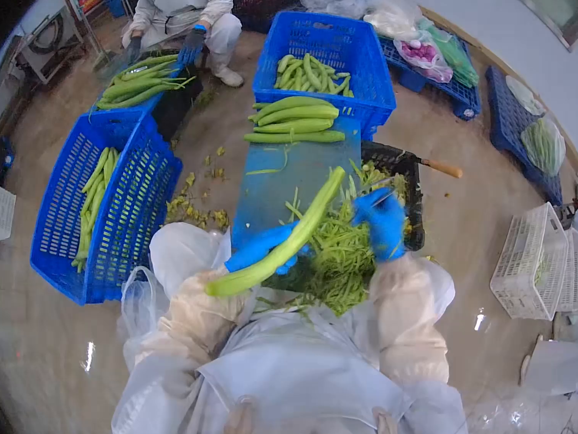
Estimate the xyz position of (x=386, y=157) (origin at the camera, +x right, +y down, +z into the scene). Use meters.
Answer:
(0.359, -0.227, 0.812)

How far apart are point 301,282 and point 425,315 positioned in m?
0.524

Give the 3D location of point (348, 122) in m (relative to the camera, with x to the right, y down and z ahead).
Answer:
(0.186, -0.309, 0.703)

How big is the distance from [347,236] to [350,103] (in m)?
0.443

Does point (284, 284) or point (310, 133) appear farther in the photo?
point (284, 284)

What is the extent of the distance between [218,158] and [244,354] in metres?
0.934

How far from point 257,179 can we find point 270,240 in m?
0.282

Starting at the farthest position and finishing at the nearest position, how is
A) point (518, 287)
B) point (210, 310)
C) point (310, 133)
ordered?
point (518, 287) → point (310, 133) → point (210, 310)

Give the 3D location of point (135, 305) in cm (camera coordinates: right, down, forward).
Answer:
(-57.8, 31.0, 69.4)

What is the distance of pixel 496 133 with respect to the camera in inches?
43.57

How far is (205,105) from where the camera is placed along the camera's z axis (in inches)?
44.26

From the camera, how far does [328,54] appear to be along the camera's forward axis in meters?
1.127

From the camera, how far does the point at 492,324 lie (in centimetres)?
85.7

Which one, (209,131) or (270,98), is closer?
(270,98)

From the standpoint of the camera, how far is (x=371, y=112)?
2.358ft

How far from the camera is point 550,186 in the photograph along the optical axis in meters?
0.907

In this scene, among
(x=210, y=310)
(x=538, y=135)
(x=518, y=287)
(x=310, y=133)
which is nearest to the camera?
(x=210, y=310)

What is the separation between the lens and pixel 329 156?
67.1 cm

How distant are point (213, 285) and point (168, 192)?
819 millimetres

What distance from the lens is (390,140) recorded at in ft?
3.708

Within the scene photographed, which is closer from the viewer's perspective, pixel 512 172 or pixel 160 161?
pixel 160 161

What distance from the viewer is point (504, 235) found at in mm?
973

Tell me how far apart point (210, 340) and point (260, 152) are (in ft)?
1.669
